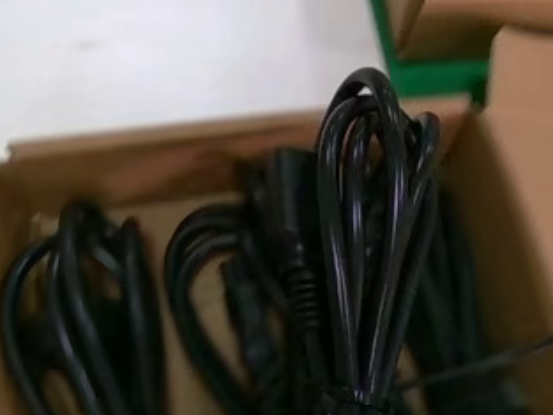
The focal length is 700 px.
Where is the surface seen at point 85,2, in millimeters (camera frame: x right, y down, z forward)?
(-93, -101, 339)

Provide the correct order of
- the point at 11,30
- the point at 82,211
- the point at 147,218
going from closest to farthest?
the point at 82,211 < the point at 147,218 < the point at 11,30

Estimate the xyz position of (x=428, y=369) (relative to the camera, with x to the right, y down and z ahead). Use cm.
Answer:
(5.5, 5.9, 25.1)

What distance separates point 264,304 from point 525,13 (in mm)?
178

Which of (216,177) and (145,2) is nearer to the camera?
(216,177)

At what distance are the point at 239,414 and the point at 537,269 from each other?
0.117 metres

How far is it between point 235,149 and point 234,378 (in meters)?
0.084

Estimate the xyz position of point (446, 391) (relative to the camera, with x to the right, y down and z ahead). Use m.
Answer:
(0.059, 0.064, 0.242)

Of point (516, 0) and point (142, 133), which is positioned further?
point (516, 0)

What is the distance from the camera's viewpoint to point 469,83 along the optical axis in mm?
333

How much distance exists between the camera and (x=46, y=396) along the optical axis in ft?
0.783

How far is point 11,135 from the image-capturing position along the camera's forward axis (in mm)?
307

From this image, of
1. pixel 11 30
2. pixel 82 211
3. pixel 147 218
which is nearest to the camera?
pixel 82 211

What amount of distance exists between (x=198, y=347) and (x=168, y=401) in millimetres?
21

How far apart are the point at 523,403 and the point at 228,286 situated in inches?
4.51

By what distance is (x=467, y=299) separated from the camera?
0.256 m

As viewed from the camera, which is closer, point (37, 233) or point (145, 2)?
point (37, 233)

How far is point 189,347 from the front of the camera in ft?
0.842

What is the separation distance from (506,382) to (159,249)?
13.9 cm

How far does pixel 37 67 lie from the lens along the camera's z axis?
32.2 cm

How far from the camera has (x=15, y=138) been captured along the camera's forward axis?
30.7 cm

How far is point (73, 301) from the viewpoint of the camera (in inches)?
8.72

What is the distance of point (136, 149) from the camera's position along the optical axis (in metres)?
0.244
